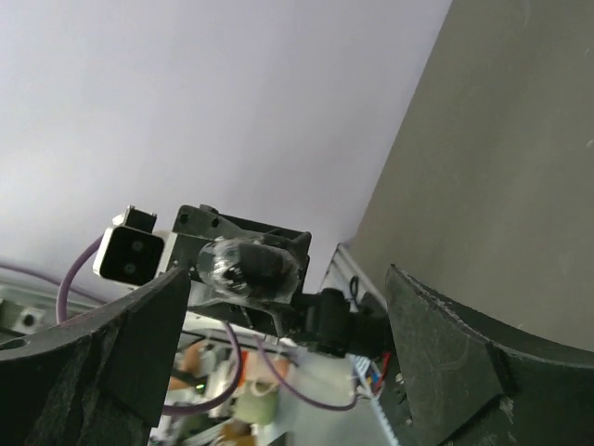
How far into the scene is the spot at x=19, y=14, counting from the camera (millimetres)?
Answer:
591 millimetres.
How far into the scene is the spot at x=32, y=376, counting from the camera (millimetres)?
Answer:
58 millimetres.
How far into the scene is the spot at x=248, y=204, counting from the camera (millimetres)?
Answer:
769 millimetres.
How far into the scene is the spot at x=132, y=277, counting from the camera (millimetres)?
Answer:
278 millimetres.
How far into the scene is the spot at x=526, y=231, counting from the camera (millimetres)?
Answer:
377 millimetres.
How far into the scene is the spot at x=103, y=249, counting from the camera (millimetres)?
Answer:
271 millimetres.
